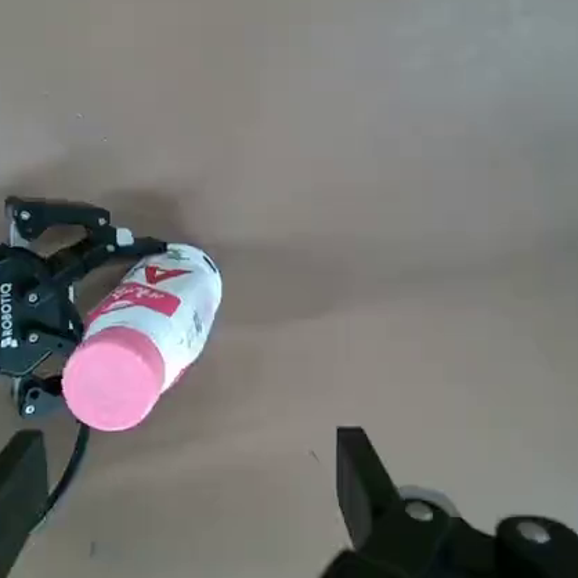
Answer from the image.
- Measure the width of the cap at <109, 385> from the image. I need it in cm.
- 4.0 cm.
